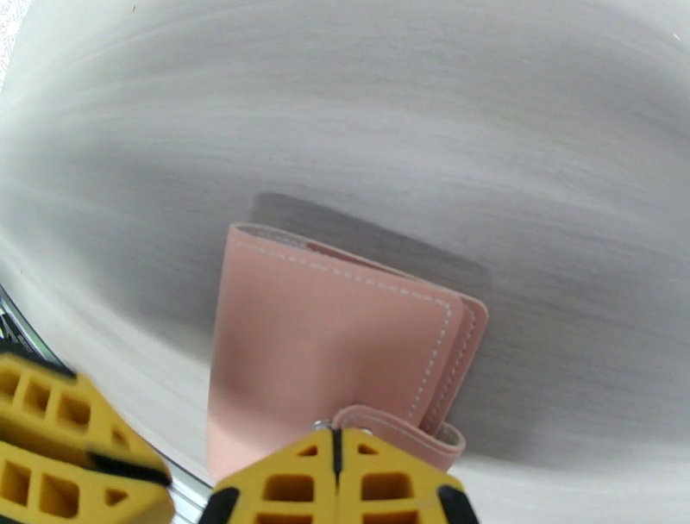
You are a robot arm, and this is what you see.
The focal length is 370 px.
gripper lateral delta to the card holder @ (319, 345): left 0.009 meters
forward distance from fingertips along the gripper's pointing direction to the card holder @ (319, 345): 0.021 meters
